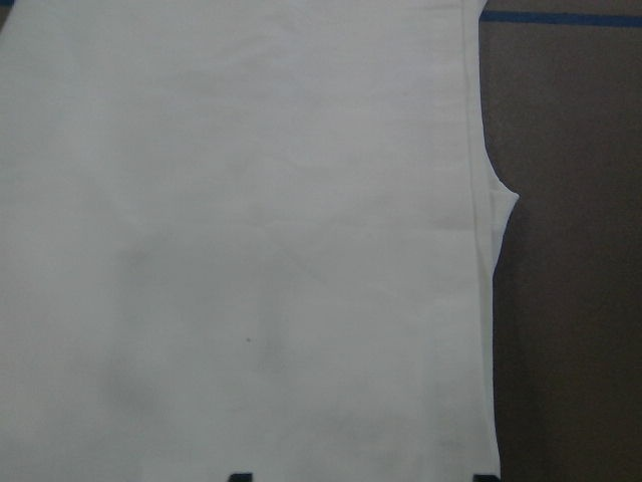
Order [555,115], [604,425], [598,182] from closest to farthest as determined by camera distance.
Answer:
[604,425] < [598,182] < [555,115]

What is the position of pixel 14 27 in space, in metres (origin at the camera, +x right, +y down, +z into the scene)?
(-0.218, -0.150, 0.327)

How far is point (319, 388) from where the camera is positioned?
218 mm

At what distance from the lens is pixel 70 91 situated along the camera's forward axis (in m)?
0.301

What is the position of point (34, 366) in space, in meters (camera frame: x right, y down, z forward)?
(-0.142, 0.062, 0.228)

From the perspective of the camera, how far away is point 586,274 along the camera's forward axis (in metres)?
0.241

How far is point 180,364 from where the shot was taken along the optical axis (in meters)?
0.225

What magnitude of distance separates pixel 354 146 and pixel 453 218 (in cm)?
7.2

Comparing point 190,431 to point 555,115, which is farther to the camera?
point 555,115

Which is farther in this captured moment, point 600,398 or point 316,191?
point 316,191

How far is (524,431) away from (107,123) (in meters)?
0.288

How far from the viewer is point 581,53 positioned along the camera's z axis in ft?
0.994

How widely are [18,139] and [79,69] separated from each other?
62 mm

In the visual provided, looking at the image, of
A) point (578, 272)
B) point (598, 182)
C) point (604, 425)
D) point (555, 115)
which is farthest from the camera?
point (555, 115)

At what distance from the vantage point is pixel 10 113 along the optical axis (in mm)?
294

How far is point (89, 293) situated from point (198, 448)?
0.098 m

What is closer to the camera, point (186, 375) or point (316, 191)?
point (186, 375)

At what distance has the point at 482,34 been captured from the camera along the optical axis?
1.029 ft

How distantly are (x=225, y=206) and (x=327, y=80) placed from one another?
0.351 ft

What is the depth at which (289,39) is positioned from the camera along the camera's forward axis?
12.29 inches

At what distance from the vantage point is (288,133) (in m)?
0.281

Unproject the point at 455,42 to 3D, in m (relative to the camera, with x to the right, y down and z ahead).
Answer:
(0.088, -0.130, 0.306)

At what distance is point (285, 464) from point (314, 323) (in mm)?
64
